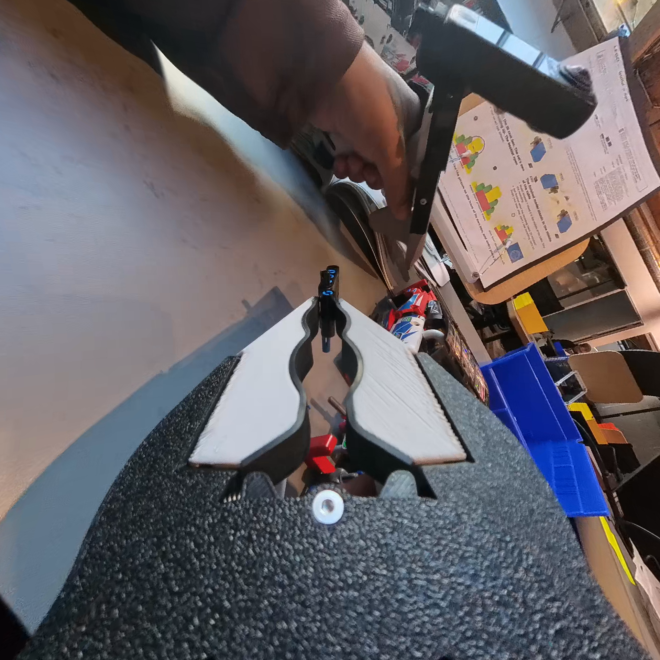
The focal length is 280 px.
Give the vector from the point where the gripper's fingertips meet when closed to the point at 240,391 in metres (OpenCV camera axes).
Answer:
(-0.026, 0.032, -0.071)

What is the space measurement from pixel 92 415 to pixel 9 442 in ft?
0.064

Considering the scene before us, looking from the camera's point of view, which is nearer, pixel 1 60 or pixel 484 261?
pixel 1 60

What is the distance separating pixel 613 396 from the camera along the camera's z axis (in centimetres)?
156.9

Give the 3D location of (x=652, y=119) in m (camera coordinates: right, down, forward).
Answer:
(5.058, -3.301, 4.341)

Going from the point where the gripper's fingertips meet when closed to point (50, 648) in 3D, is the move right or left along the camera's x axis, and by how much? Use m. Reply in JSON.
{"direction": "left", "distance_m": 0.039}

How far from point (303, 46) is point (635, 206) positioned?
27.23 inches

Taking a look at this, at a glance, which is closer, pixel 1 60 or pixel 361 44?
pixel 1 60

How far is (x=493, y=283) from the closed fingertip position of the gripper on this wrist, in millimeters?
473

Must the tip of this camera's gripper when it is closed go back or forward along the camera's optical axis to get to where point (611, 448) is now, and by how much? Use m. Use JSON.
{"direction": "forward", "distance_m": 0.476}

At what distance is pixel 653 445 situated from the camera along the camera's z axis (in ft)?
15.850

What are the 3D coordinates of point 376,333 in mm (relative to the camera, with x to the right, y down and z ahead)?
(18, 1, 108)

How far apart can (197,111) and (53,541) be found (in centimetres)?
25.7

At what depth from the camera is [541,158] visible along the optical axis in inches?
18.82

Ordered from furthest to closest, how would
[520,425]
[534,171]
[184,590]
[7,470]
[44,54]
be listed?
[520,425]
[534,171]
[44,54]
[7,470]
[184,590]

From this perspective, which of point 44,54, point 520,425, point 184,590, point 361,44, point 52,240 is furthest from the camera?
point 520,425

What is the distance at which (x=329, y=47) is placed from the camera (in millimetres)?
179

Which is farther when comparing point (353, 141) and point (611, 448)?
point (611, 448)

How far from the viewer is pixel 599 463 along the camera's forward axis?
60.0 centimetres

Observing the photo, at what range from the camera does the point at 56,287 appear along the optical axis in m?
0.104

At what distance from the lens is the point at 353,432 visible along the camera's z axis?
0.072 m

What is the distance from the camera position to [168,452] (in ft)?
0.212

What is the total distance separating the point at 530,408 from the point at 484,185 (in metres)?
0.463

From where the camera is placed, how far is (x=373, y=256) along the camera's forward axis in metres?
0.363

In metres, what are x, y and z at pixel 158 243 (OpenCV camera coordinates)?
(-0.088, -0.044, 0.142)

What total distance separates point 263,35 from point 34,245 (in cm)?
18.0

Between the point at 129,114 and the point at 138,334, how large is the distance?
0.135 m
